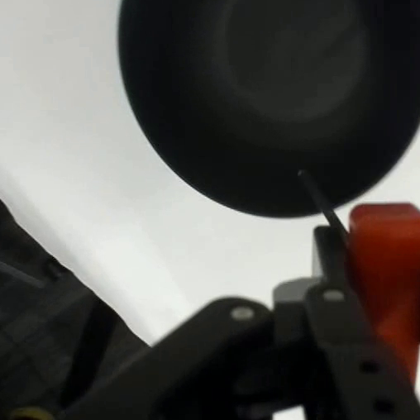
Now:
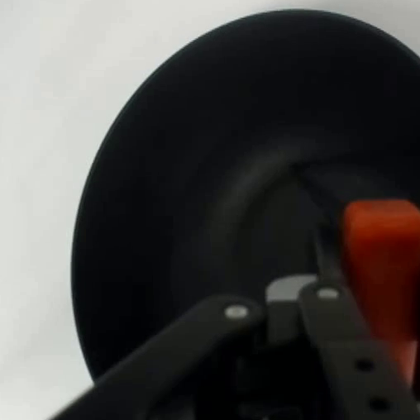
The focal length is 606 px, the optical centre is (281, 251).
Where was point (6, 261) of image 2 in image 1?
[12, 54]
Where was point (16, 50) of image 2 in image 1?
out of view
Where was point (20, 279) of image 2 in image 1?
[28, 69]
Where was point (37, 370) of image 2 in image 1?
[56, 144]
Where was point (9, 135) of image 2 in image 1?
out of view
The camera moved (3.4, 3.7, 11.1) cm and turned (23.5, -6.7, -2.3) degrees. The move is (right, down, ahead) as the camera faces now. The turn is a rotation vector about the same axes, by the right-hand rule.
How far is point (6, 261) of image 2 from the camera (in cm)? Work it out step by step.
Match in image 1: (12, 54)
Lens distortion: small
Corrected for the turn = (12, 54) rotated by (-23.5, 6.7, 2.3) degrees = (106, 304)
Disparity in x = 106 - 6 = 100 px
Pixels from centre = 106 - 281 = -175 px
Depth = (focal length * move right - pixels from centre * move ahead) / disparity = (606 * 3.4 - (-175) * 11.1) / 100 = (2060.4 - (-1942.5)) / 100 = 4002.9 / 100 = 40.0 cm
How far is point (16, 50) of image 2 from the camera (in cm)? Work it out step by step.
Match in image 1: out of view, so can't triangulate
Depth: about 38.1 cm
